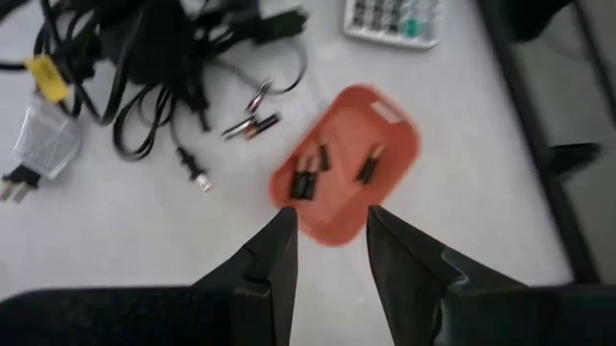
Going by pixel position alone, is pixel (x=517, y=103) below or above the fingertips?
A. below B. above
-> B
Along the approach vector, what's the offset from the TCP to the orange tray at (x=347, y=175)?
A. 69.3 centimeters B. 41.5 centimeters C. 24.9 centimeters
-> C
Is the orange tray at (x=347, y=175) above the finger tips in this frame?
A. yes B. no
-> A
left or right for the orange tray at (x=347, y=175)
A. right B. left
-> A
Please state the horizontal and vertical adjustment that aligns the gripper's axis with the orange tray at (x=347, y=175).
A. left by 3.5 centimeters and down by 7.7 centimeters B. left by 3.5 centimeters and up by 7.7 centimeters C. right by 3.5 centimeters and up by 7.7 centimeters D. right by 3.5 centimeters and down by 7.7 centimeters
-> D
